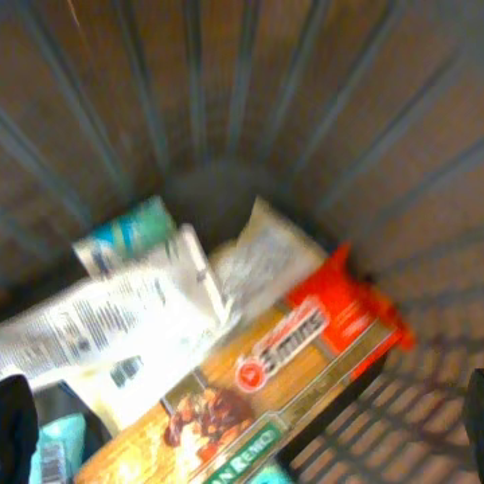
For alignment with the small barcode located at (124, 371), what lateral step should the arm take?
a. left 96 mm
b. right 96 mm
a.
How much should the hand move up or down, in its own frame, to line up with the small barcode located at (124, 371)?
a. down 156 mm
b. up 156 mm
a.
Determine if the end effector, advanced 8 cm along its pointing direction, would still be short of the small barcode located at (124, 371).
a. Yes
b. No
a.
